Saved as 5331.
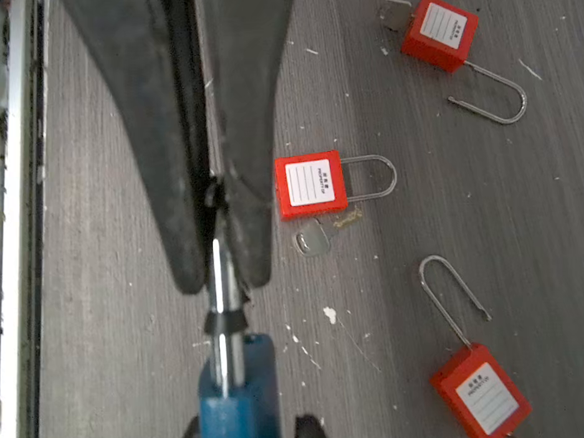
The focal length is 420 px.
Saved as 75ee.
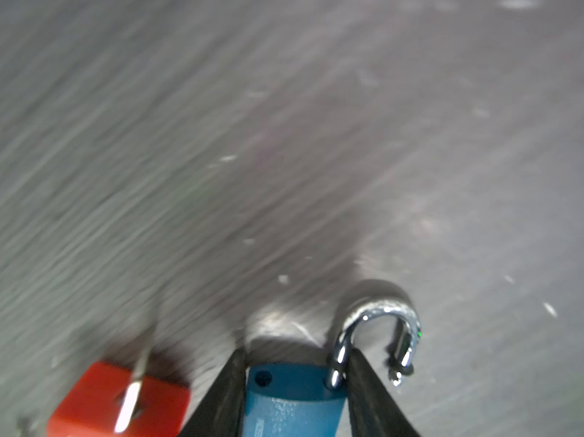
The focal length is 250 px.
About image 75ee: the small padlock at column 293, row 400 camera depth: 3.2 inches.
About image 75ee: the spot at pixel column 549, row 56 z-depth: 2.6 inches.
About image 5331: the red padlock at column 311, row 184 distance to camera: 11.2 inches.
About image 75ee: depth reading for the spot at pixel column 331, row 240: 3.2 inches.
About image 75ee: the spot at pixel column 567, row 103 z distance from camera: 2.7 inches.
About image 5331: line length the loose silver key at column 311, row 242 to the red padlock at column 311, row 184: 1.5 inches.
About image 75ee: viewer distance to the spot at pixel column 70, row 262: 3.3 inches.
